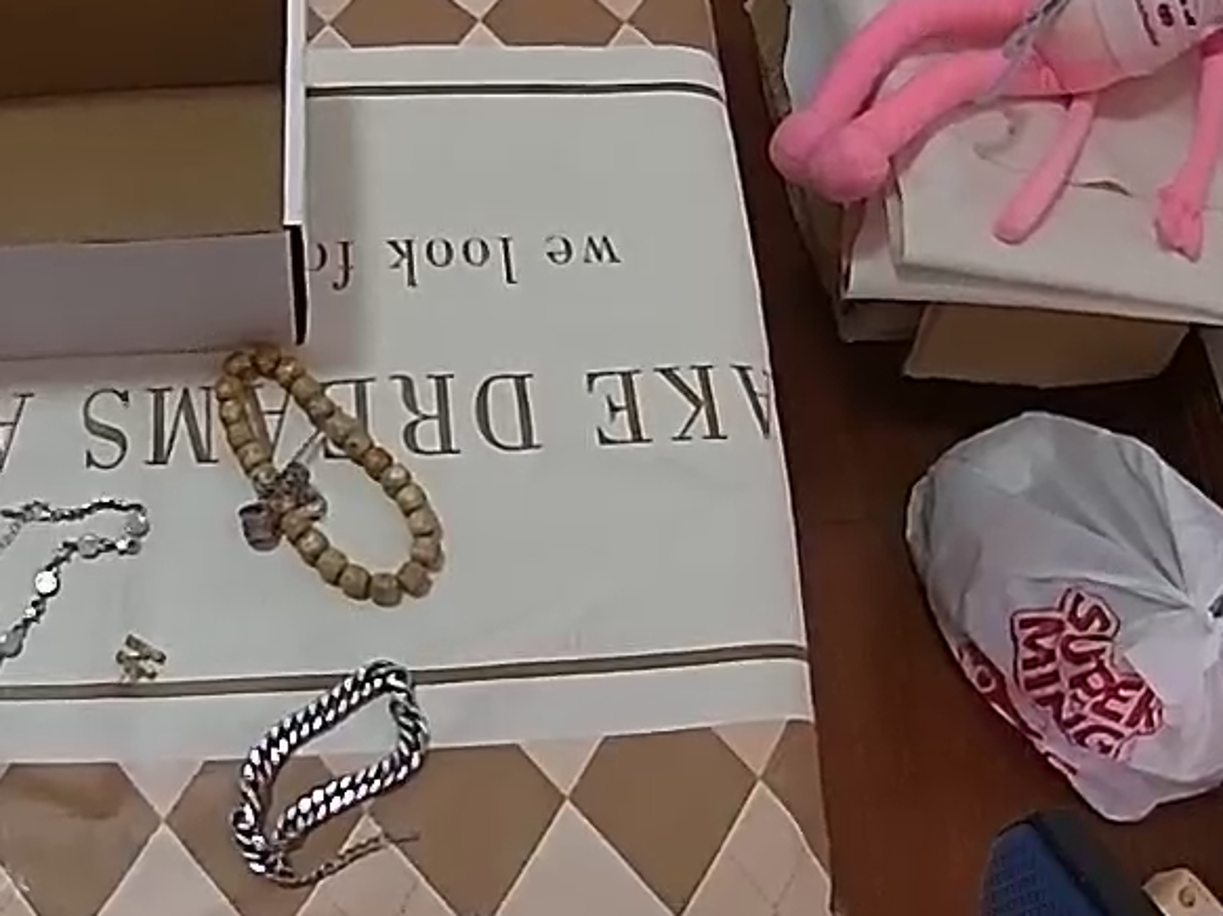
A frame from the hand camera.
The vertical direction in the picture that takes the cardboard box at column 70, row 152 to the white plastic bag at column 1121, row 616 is down.
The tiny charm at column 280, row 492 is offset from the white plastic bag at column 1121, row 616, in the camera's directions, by 46 centimetres left, 9 centimetres up and 30 centimetres back.
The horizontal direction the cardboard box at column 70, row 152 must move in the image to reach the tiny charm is right.
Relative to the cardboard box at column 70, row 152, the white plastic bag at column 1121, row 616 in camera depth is farther.
